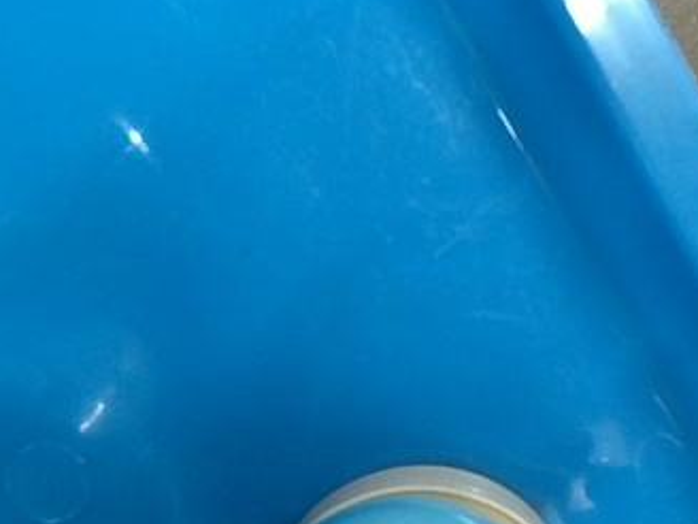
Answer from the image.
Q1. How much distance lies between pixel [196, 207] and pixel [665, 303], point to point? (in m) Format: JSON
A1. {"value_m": 0.089}

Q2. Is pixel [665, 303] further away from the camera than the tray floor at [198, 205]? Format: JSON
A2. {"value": false}

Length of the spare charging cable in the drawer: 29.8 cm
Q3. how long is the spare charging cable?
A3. The spare charging cable is 29.8 cm long.

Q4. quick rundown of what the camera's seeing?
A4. Mostly a glossy blue surface with light scratches and a few bright reflections, and a raised edge along the right. A round object with a pale rim and a light blue middle is partly in view at the bottom. A bit of brownish background shows in the top right corner.

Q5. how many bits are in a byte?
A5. eight bits

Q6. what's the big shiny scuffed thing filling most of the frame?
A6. looks like a blue plastic tray

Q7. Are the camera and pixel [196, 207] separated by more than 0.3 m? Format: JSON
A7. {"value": false}

